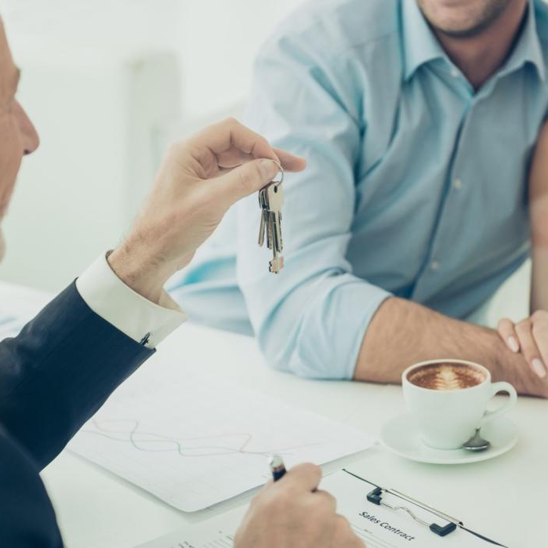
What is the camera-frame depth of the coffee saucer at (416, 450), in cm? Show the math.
Edge pixels: (379, 438), (517, 440)
Real span across the view ≈ 13.2 cm
Apparent span = √((517 - 379)² + (440 - 438)²) = 138 px
Focal length ≈ 930 px
Depth = focal length × real span / apparent span = 930 × 13.2 / 138 = 89.0 cm
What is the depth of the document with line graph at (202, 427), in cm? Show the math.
Edge pixels: (69, 450), (370, 440)
Real span across the view ≈ 29.9 cm
Apparent span = √((370 - 69)² + (450 - 440)²) = 301 px
Depth = focal length × real span / apparent span = 930 × 29.9 / 301 = 92.4 cm
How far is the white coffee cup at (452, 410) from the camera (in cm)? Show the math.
Edge pixels: (403, 397), (517, 397)
Real span across the view ≈ 10.6 cm
Apparent span = 517 - 403 = 114 px
Depth = focal length × real span / apparent span = 930 × 10.6 / 114 = 86.5 cm
